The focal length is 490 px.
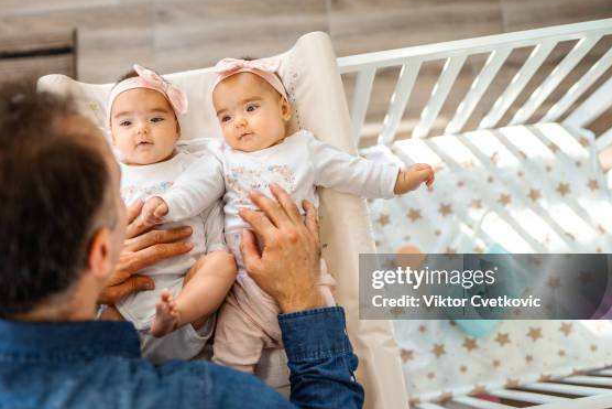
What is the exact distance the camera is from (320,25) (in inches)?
76.0

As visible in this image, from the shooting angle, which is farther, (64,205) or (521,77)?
(521,77)

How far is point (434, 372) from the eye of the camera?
1238mm

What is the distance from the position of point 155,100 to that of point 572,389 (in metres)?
1.09

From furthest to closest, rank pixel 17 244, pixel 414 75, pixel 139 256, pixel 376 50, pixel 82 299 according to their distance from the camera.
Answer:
pixel 376 50 > pixel 414 75 > pixel 139 256 > pixel 82 299 > pixel 17 244

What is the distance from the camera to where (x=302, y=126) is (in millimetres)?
1104

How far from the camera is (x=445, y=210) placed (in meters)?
1.36

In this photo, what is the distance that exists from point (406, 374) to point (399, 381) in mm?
346

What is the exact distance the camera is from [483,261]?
51.5 inches

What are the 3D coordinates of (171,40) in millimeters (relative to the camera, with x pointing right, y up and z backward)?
(-528, 641, -1914)

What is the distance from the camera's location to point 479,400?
1132 mm

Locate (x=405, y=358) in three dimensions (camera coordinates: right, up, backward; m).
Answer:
(0.25, -0.39, -1.25)

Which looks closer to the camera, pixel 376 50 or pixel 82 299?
pixel 82 299

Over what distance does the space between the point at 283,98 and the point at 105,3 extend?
130cm

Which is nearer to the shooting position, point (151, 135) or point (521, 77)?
point (151, 135)

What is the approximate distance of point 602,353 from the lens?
1.24 meters

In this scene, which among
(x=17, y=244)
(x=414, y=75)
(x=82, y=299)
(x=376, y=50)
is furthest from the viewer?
(x=376, y=50)

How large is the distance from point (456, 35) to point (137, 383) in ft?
5.76

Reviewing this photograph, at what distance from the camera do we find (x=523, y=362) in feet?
4.07

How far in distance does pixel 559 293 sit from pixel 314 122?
2.60ft

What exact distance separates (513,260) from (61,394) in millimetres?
1121

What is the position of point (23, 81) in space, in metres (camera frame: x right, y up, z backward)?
(-0.37, 0.16, -0.64)

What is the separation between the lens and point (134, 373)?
62 centimetres
